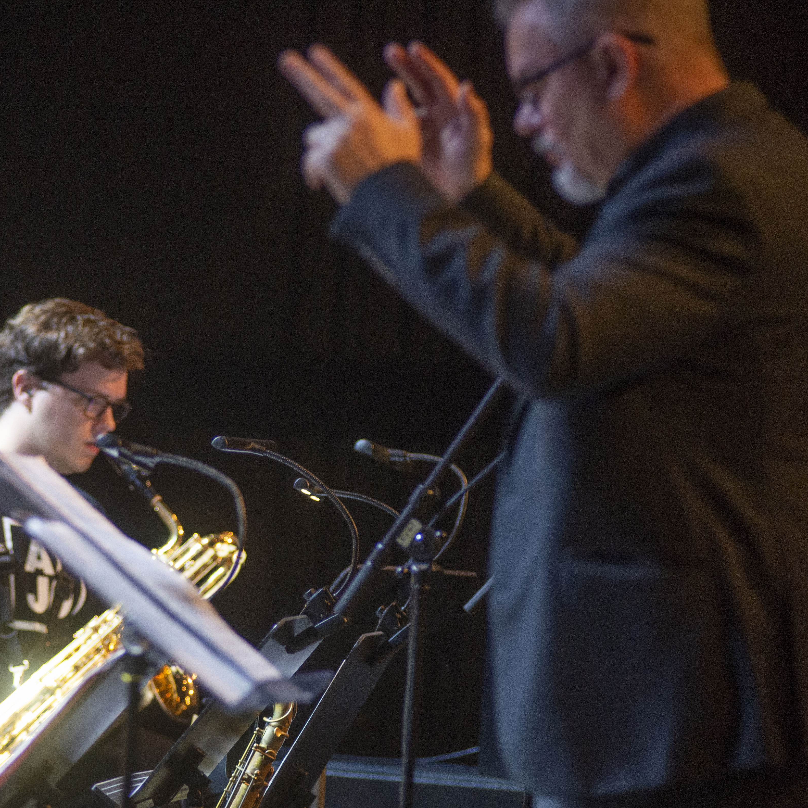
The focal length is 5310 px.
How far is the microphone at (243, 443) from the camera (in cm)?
750.0
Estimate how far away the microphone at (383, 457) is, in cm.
760.0
